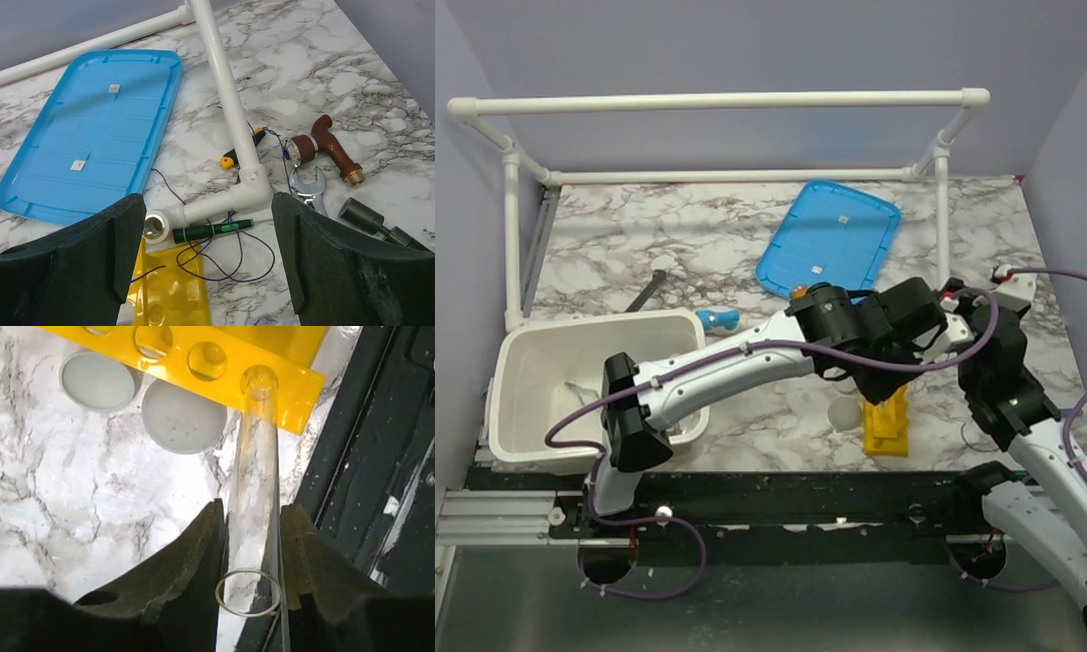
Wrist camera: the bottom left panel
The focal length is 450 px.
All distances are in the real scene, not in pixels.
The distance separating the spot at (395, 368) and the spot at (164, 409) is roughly 0.182 meters.
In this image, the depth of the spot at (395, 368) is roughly 0.331 meters.
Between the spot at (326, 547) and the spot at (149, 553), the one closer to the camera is the spot at (326, 547).
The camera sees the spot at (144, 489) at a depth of 0.377 meters.
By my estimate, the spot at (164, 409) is 0.349 meters from the camera.
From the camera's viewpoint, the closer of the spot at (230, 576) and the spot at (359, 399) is the spot at (230, 576).
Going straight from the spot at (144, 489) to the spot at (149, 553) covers 0.059 meters.
